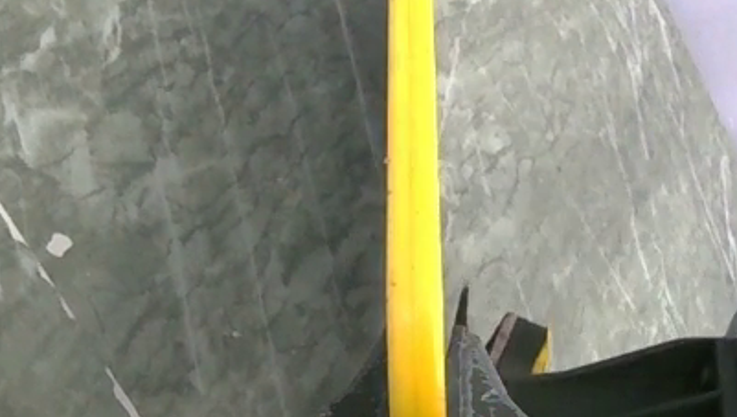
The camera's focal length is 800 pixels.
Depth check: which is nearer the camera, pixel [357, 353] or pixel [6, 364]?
pixel [6, 364]

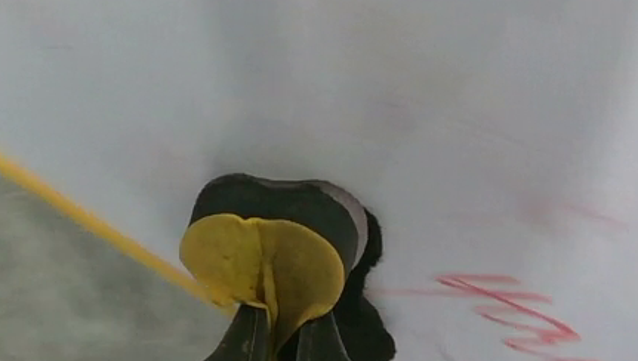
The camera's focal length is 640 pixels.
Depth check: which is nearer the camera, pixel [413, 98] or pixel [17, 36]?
pixel [17, 36]

